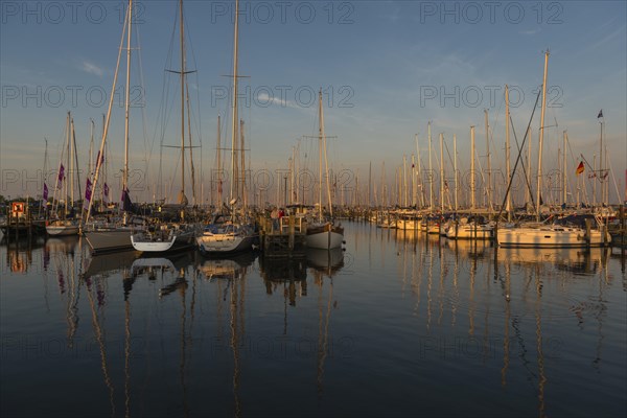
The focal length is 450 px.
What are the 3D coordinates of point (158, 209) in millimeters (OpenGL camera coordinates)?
(-20345, -69, -59219)

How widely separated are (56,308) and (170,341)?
6.70m

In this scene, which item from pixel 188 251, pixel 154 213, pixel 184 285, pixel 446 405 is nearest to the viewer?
pixel 446 405

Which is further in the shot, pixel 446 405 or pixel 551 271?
pixel 551 271

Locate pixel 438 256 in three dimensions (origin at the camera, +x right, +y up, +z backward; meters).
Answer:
(9.81, -3.73, -35.47)

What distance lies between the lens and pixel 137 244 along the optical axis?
105 feet

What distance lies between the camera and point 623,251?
3791 cm

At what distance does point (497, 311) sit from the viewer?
16.2 m

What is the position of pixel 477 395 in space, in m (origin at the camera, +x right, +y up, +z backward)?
(3.28, -3.74, -9.05)

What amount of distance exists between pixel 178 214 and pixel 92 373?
66.2 meters

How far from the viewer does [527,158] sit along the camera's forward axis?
54.4 m

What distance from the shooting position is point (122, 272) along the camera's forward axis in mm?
25516

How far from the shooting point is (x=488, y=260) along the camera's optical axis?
32.0 m

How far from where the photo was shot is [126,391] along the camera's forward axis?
9.27 m

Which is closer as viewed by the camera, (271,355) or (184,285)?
(271,355)

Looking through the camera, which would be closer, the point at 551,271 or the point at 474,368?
the point at 474,368

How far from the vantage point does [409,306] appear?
17297 millimetres

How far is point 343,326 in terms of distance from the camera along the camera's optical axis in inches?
571

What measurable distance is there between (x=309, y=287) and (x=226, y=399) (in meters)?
12.7

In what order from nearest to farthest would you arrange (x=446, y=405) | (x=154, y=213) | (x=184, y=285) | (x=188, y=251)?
(x=446, y=405)
(x=184, y=285)
(x=188, y=251)
(x=154, y=213)

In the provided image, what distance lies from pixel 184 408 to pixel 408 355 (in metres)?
5.73

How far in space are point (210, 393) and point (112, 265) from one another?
2166 centimetres

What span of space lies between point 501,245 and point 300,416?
3789cm
